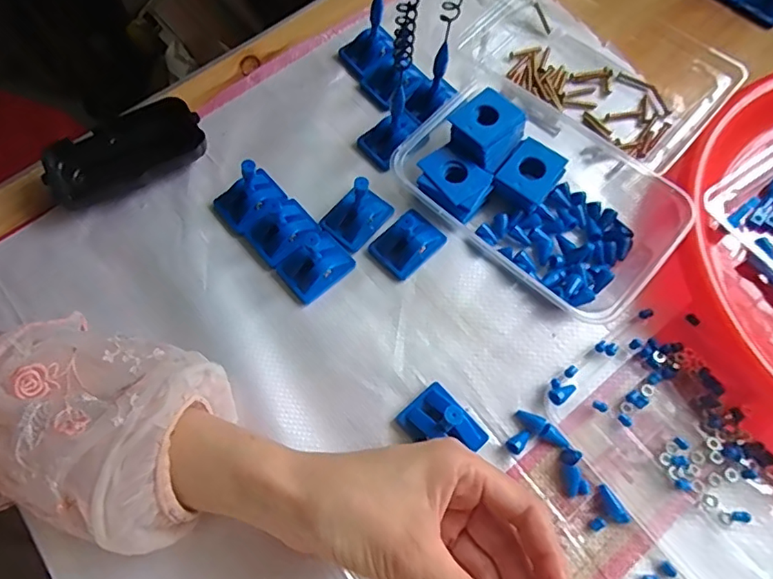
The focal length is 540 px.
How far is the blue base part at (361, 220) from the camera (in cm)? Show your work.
Edges: (367, 179), (322, 228)
True span ≈ 4.4 cm
Span in the image = √((367 - 322)² + (228 - 179)²) = 67 px
Depth = focal length · true span / span in the image = 540 · 4.4 / 67 = 35.5 cm
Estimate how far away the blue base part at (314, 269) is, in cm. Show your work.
Edges: (288, 288), (338, 243)
True span ≈ 4.5 cm
Span in the image = √((338 - 288)² + (288 - 243)²) = 67 px
Depth = focal length · true span / span in the image = 540 · 4.5 / 67 = 36.3 cm
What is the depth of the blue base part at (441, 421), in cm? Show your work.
Edges: (421, 392), (477, 451)
True span ≈ 4.7 cm
Span in the image = √((477 - 421)² + (451 - 392)²) = 81 px
Depth = focal length · true span / span in the image = 540 · 4.7 / 81 = 31.3 cm
